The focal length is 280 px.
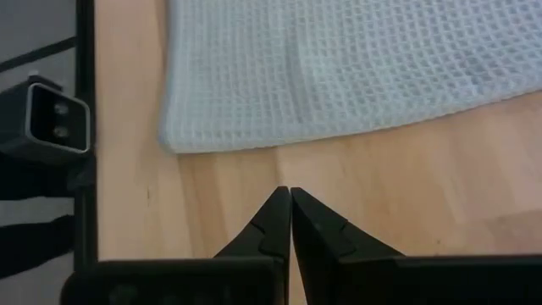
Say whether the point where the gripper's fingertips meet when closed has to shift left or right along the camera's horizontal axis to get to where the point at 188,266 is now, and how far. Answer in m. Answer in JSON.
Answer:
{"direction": "left", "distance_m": 0.021}

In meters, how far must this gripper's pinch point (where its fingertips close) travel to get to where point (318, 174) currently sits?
0.071

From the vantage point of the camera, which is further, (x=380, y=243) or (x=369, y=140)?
(x=369, y=140)

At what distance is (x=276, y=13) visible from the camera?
21.6cm

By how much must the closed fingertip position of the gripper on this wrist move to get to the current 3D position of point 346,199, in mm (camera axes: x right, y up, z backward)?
(37, -10, -61)

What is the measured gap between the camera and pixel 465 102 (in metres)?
0.170

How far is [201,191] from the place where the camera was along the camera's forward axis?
190 millimetres

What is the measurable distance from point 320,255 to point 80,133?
20.7cm

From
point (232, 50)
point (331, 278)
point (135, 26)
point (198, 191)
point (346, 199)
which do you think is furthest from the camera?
point (135, 26)

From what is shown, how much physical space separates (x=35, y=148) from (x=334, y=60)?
0.207 m

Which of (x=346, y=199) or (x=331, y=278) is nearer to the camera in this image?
(x=331, y=278)

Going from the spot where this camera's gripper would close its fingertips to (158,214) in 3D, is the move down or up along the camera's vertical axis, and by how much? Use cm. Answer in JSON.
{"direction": "down", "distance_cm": 2.5}

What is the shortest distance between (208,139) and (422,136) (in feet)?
0.464

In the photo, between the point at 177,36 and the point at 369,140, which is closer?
the point at 369,140

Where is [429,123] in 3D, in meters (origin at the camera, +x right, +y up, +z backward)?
(0.101, 0.018, -0.172)

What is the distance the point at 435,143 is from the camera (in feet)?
0.550

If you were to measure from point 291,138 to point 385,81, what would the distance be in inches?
2.88

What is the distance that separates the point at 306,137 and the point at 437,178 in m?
0.082

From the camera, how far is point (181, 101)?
0.213 m

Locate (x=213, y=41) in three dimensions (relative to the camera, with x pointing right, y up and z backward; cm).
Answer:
(-4.4, 9.0, -22.1)

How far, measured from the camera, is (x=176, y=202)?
192mm

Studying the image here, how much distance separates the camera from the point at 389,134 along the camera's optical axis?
0.175 meters

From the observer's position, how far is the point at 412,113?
0.175 m

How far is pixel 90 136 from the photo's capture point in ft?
0.695

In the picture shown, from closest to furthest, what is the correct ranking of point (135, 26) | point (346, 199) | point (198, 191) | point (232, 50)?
1. point (346, 199)
2. point (198, 191)
3. point (232, 50)
4. point (135, 26)

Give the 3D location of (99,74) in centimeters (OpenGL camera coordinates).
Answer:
(-14.7, 6.7, -23.7)

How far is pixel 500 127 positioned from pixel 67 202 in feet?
0.987
